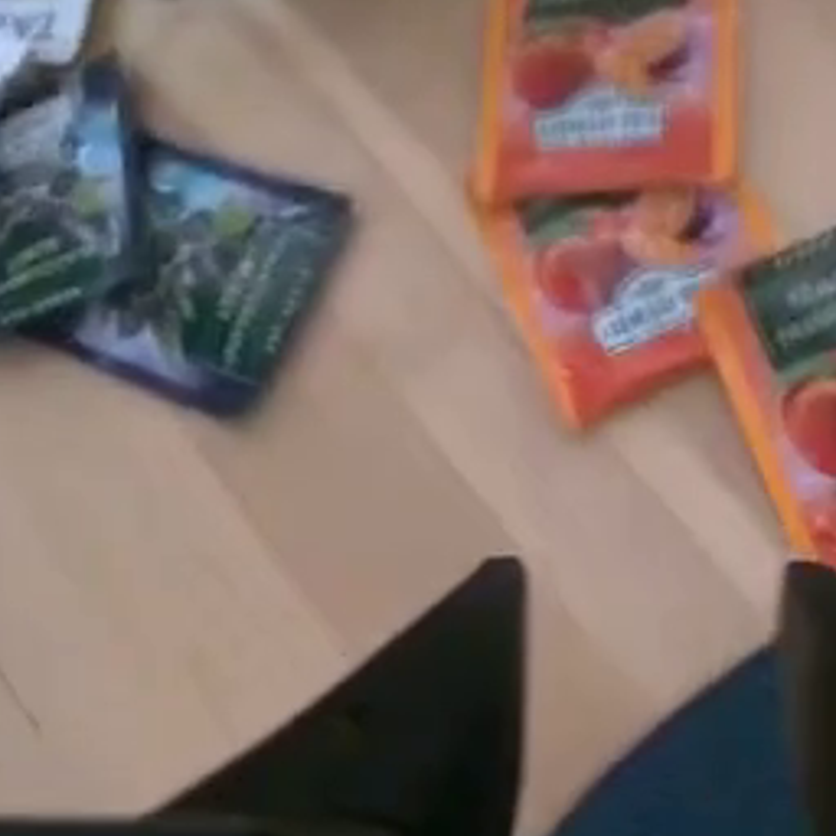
If the image is turned a quarter turn clockwise, does the orange-red packet at <609, 253> end up lower or higher than the dark packet at <50, 161>?

Lower

If the orange-red packet at <609, 253> were slid sideways to the farther side edge of the photo, which edge would it reach, right or left?

Left

In standard image coordinates, is the x value of the dark packet at <50, 161> greater than half the image width?

No

